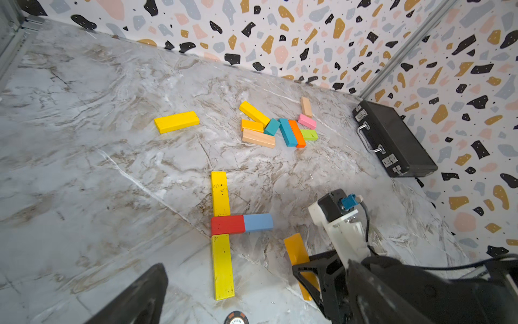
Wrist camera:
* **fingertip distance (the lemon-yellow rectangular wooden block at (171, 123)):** 378 mm.
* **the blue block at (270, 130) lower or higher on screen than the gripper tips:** Higher.
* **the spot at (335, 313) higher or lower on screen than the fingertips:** Lower.
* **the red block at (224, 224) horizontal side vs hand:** Left.
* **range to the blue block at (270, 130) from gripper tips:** 430 mm.
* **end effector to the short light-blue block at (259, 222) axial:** 207 mm.
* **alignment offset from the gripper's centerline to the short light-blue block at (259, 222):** 8 mm to the right and 156 mm down.
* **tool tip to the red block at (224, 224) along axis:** 185 mm.
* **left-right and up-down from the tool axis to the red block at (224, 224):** 56 mm to the left and 142 mm down.
